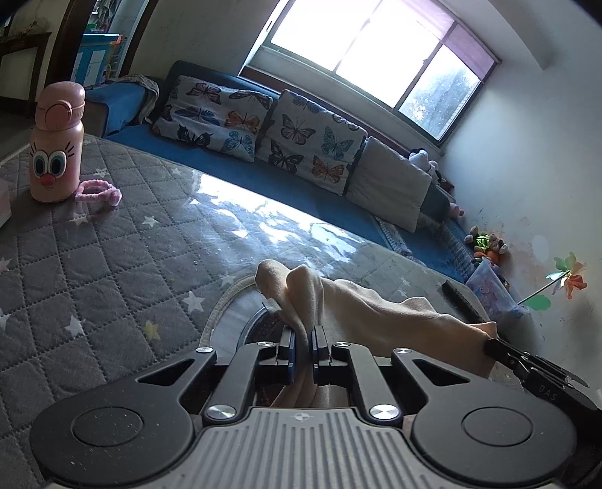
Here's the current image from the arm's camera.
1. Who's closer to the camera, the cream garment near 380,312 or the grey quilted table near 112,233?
cream garment
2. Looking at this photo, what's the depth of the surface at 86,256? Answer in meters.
0.242
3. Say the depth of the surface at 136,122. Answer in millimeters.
1156
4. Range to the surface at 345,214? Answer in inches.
62.3
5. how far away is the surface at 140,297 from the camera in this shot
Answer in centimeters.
25.2
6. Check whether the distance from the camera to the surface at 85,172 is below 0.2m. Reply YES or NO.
NO
